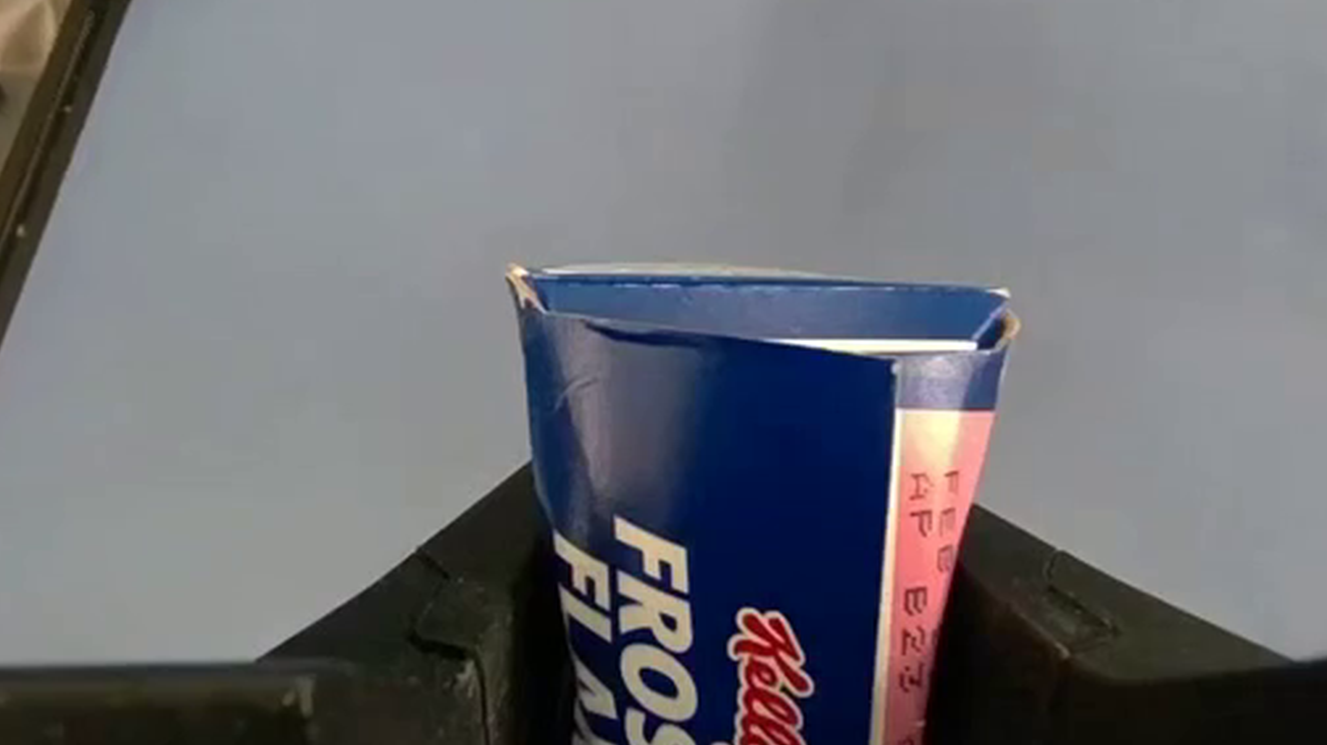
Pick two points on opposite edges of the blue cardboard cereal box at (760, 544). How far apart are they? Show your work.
True size: about 3.5 cm
Opposite edges: (554, 544), (959, 544)
Size in the image = 959 - 554 = 405 px
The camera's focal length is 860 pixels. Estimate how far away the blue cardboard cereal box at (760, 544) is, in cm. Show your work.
Distance = focal length * true size / size in the image = 860 * 3.5 / 405 = 7.4 cm
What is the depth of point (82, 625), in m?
0.267
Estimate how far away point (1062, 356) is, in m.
0.317
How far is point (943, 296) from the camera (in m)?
0.073
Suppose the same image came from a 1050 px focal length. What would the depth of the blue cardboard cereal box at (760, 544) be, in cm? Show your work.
Distance = focal length * true size / size in the image = 1050 * 3.5 / 405 = 9.1 cm
